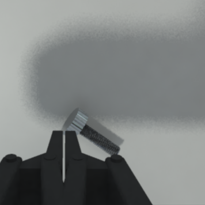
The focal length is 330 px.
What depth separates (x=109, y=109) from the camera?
0.212m

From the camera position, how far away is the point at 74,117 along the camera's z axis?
0.194 meters

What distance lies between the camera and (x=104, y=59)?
0.202 metres

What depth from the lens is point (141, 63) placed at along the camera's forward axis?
0.674ft

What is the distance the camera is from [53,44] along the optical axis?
0.196 meters

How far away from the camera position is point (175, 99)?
21.5 cm

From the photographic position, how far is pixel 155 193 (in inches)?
9.21

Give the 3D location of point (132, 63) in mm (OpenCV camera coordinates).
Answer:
(19, -24, 205)

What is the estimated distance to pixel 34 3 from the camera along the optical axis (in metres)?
0.188
